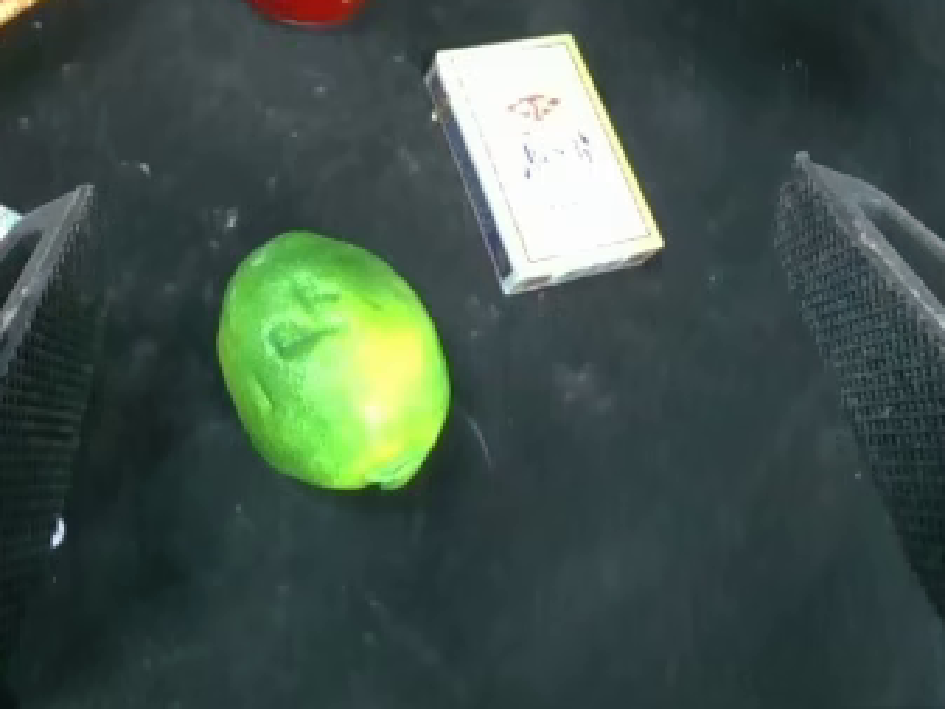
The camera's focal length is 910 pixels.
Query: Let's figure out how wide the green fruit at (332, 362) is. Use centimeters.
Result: I'd estimate 6.6 cm.
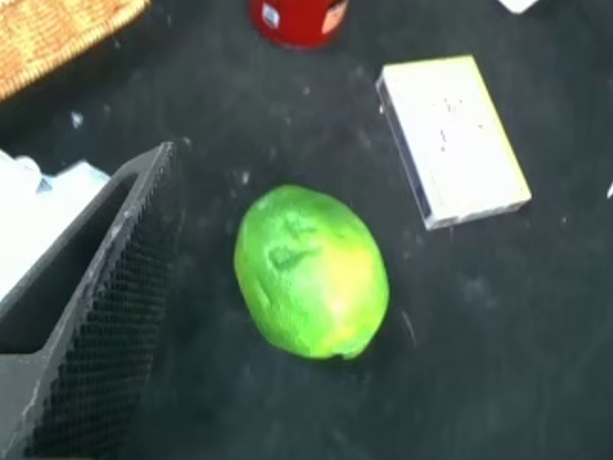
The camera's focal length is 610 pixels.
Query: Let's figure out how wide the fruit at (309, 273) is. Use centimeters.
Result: I'd estimate 6.5 cm.
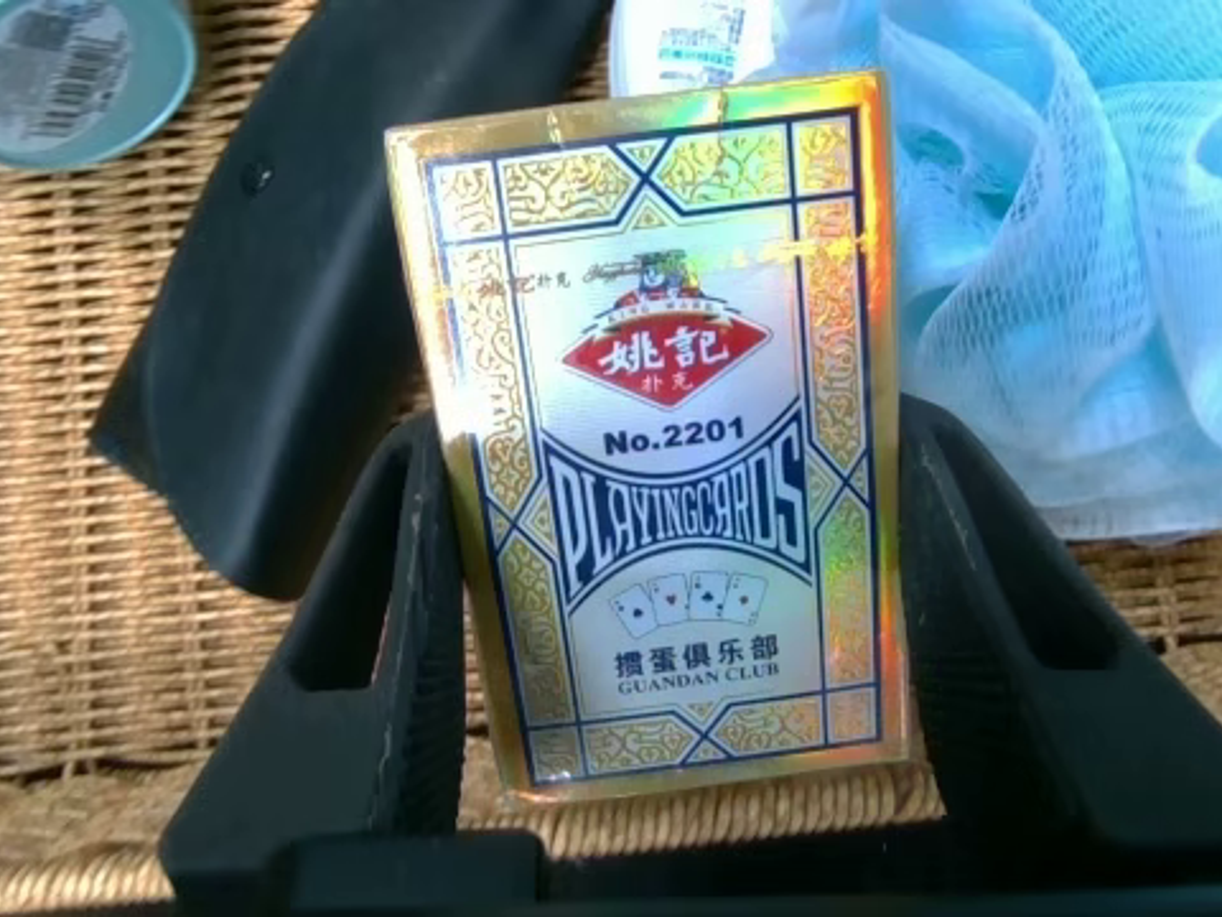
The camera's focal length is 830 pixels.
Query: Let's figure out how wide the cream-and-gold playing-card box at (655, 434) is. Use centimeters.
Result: I'd estimate 5.5 cm.
